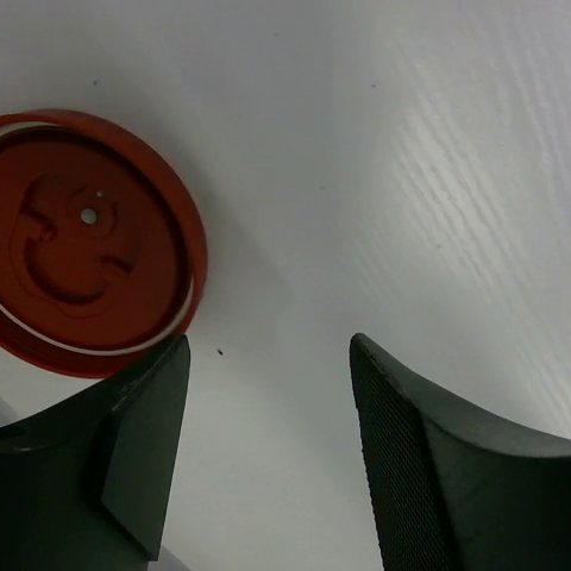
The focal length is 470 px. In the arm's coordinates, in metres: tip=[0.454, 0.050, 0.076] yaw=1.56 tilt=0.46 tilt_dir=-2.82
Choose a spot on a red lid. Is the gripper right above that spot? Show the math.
Red lid: at (64, 232)
Going straight down, the gripper lands at: (287, 279)
Error right in the image ≈ -0.094 m
Error up in the image ≈ 0.019 m
Image right, in the arm's axes = (cos(yaw), sin(yaw)) = (cos(1.56), sin(1.56)) = (0.011, 1.000)
Image up, in the arm's axes = (-sin(yaw), cos(yaw)) = (-1.000, 0.011)
Move = error right × image right + error up × image up = -0.094 × (0.011, 1.000) + 0.019 × (-1.000, 0.011) = (-0.020, -0.094) m
Goal = tip + move = (0.454, 0.050) + (-0.020, -0.094) = (0.434, -0.044) m
Distance to move = √((-0.020)² + (-0.094)²) = 0.096 m
Lined up (within 0.02 m)? 0.096 ≥ 0.02, so no
